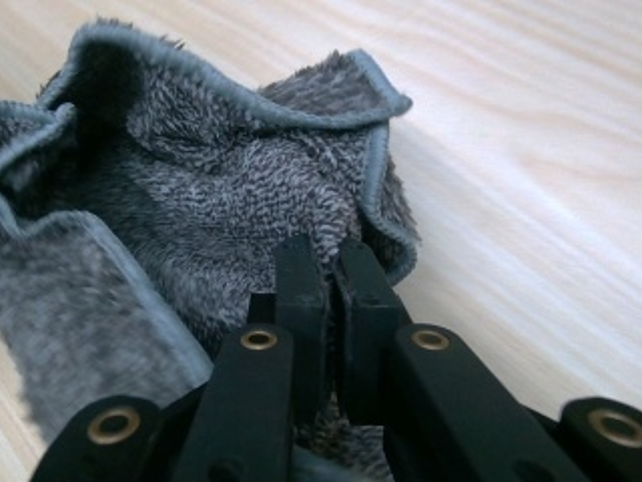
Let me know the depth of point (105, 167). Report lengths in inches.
6.1 inches
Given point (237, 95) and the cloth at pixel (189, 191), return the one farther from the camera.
the cloth at pixel (189, 191)
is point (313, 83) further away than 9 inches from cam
no
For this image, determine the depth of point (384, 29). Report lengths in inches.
7.4 inches
